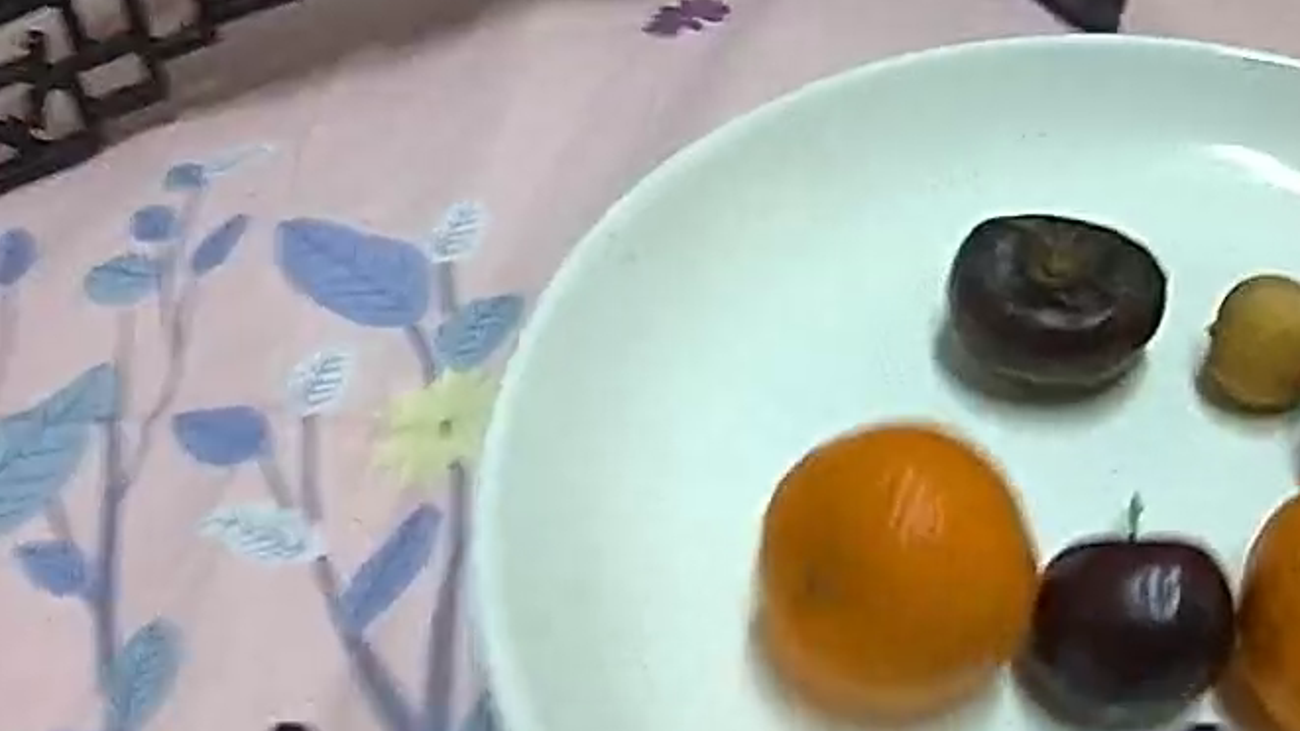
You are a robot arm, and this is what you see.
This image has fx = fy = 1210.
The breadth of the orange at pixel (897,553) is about 3.9 cm.
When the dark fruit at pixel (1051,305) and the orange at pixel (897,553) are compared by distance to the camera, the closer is the orange.
